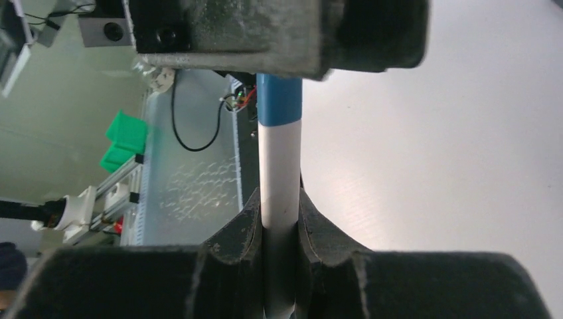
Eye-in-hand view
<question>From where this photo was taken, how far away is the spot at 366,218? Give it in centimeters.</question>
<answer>34.4 centimeters</answer>
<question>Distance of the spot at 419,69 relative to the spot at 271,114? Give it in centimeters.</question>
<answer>34.7 centimeters</answer>
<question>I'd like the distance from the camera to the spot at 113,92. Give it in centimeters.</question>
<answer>188.9 centimeters</answer>
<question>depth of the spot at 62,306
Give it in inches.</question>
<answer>1.2 inches</answer>
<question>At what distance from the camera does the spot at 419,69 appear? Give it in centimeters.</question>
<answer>36.3 centimeters</answer>
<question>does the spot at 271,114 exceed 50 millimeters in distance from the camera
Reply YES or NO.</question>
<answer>YES</answer>
